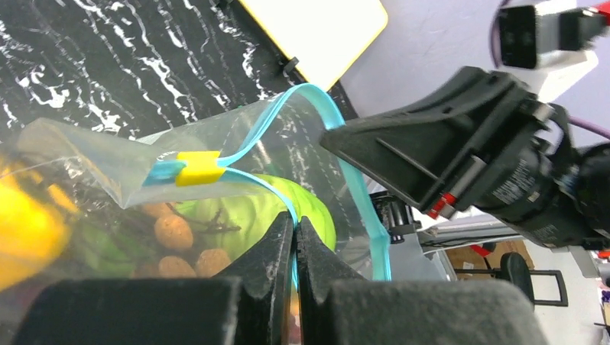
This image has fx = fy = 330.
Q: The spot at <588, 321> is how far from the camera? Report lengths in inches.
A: about 83.0 in
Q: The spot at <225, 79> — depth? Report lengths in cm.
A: about 50.9 cm
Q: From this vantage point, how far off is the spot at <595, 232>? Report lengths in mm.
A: about 237 mm
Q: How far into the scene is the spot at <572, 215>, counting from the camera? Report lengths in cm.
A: about 23.3 cm
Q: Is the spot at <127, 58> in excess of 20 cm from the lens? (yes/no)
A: yes
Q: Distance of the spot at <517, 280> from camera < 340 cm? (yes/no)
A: yes
